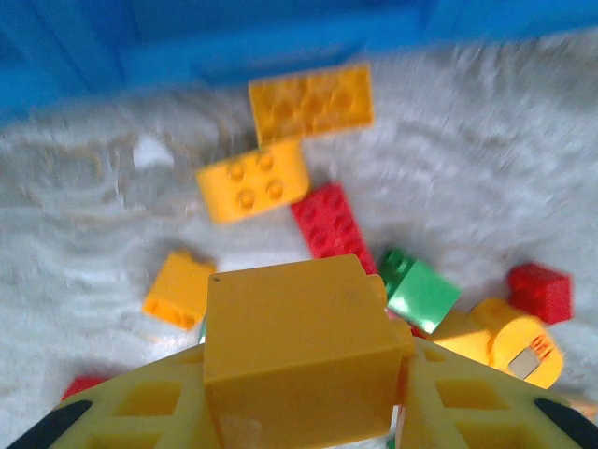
- Rejecting the object shown lower in the frame, which of the yellow brick @ 299,347 or the oblong orange-yellow brick @ 310,102 would be chosen?
- The oblong orange-yellow brick
- To get the green brick @ 418,293 out of the picture by the longest sideways route, do I slide it left or right?
- Left
- If the image is cropped to the columns between its left edge and the oblong orange-yellow brick @ 310,102's center, is the green brick @ 418,293's center inside the crop?
- No
